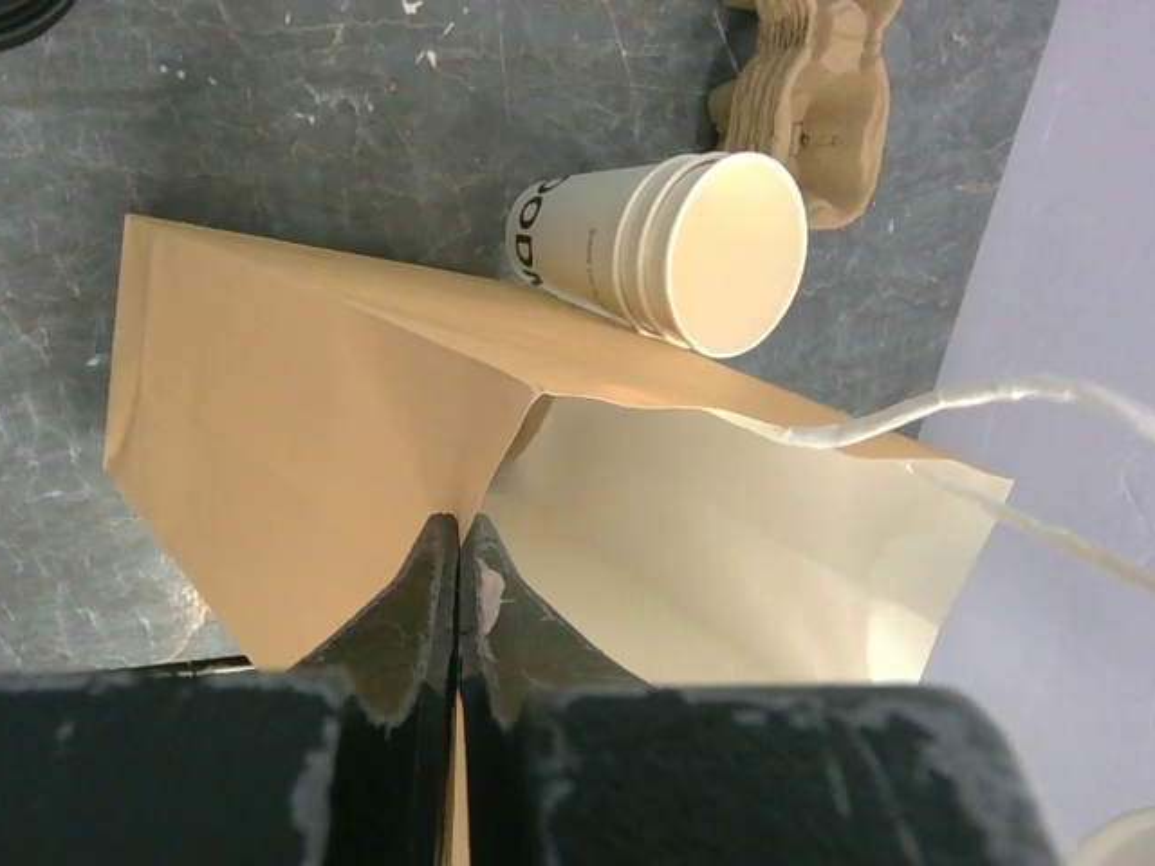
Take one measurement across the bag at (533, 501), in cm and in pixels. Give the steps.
Physical size ≈ 32.0 cm
Edge pixels: (109, 425), (963, 579)
Size in pixels = √((963 − 109)² + (579 − 425)²) = 868 px
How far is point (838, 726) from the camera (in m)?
0.032
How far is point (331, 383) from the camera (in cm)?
18.8
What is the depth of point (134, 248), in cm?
31.7
